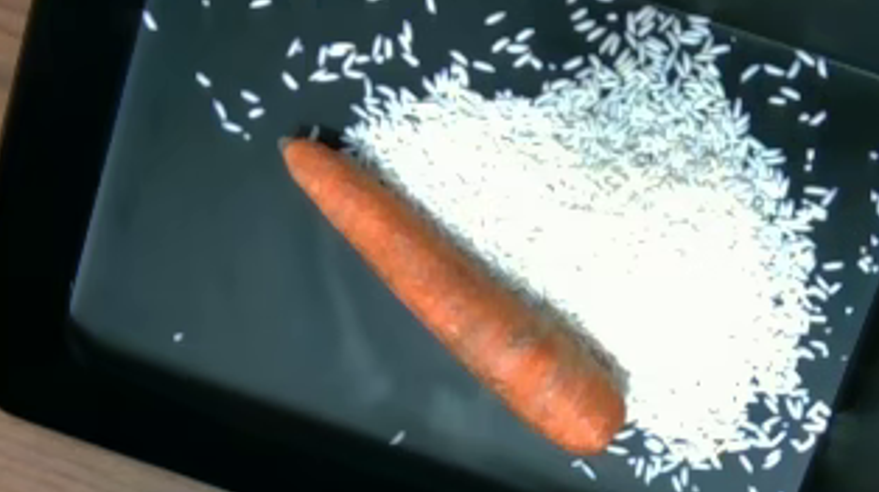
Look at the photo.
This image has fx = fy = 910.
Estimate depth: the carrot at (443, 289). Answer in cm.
27 cm, roughly.
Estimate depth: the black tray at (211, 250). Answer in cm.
30 cm, roughly.
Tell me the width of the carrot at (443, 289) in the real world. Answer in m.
0.03 m, roughly.
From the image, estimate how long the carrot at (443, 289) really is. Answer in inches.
5 in or so.
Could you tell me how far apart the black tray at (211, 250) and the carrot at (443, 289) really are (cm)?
Close to 8 cm.
